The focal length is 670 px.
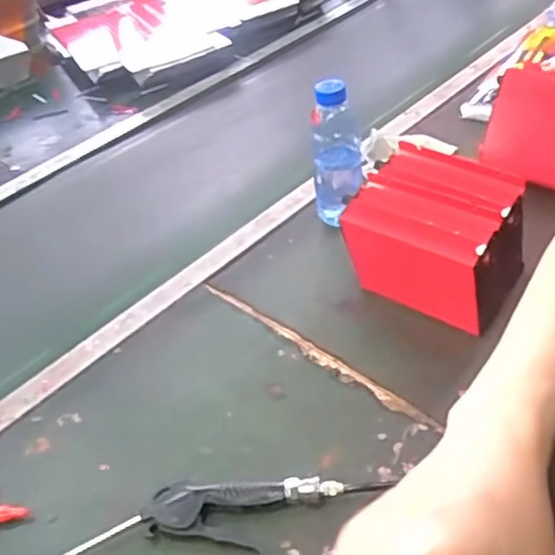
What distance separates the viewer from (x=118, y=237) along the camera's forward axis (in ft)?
3.737

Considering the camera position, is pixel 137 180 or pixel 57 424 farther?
pixel 137 180

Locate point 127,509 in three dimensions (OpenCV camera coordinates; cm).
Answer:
(-14.1, 21.8, 65.6)

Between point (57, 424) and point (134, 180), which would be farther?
point (134, 180)

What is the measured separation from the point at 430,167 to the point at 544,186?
0.205m

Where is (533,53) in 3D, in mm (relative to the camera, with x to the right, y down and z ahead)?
(460, -404, 1168)

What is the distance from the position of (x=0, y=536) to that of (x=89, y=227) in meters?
0.567

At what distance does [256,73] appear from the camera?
4.224 ft

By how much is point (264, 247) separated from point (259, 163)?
1.077 ft

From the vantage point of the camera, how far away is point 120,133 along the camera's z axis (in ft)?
3.885

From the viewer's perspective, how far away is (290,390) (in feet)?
2.433

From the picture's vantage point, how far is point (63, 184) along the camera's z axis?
111.1 cm

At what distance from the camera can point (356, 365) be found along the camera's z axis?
2.480 feet

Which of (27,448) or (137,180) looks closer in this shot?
(27,448)

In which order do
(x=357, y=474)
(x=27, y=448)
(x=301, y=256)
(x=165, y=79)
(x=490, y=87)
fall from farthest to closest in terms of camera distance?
(x=165, y=79), (x=490, y=87), (x=301, y=256), (x=27, y=448), (x=357, y=474)

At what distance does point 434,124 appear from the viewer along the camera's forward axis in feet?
3.502

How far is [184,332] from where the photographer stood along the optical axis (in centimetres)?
83.2

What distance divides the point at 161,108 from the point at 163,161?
141mm

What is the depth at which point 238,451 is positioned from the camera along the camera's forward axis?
0.693 metres

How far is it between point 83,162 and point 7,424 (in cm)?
51.8

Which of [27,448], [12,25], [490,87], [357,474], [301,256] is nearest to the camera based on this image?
[357,474]

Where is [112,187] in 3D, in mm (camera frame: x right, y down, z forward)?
(-278, -154, 1142)

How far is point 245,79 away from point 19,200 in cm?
47.4
